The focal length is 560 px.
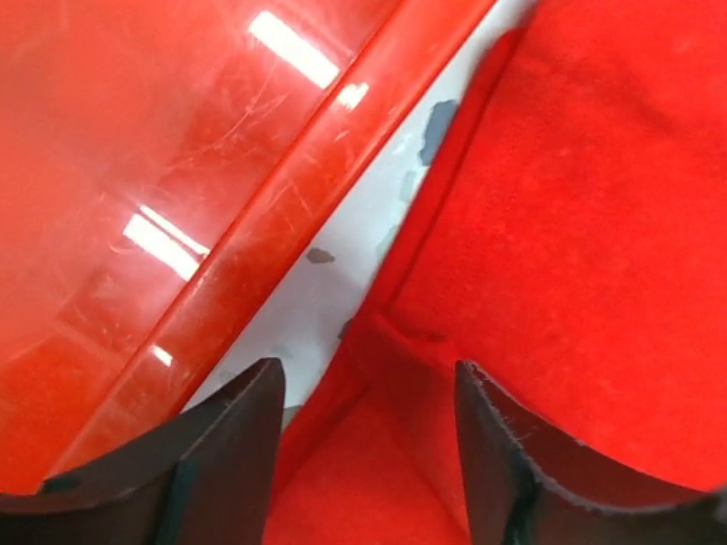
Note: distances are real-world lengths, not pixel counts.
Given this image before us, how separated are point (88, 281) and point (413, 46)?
134 mm

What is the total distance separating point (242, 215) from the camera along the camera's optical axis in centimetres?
10.5

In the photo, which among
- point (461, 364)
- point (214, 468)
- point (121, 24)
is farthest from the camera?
point (121, 24)

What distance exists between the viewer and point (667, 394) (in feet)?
0.60

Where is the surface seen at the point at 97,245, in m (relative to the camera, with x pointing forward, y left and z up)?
(0.181, 0.084, 0.009)

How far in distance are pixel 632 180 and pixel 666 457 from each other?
0.321 ft

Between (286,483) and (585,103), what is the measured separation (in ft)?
0.53

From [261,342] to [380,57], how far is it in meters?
0.11

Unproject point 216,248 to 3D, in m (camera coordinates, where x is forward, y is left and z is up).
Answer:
(0.106, 0.027, 0.004)

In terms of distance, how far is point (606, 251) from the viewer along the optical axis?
7.05 inches

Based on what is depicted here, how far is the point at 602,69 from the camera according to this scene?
0.565 feet

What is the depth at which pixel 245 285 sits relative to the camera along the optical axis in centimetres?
10.6

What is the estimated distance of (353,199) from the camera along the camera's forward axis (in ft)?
0.59

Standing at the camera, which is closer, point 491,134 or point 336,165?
point 336,165

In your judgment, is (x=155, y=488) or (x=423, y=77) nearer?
(x=155, y=488)

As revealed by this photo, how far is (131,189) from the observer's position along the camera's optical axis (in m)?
0.18

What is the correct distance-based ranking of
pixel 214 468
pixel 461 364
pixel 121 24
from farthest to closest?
pixel 121 24 > pixel 461 364 > pixel 214 468

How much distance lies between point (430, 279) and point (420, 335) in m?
0.02

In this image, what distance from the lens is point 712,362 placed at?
7.19 inches

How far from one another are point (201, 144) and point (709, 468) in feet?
0.67

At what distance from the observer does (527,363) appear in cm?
18.3

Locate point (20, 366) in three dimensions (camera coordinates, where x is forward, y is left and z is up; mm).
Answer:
(186, 112, -31)

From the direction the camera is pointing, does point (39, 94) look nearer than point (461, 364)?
No
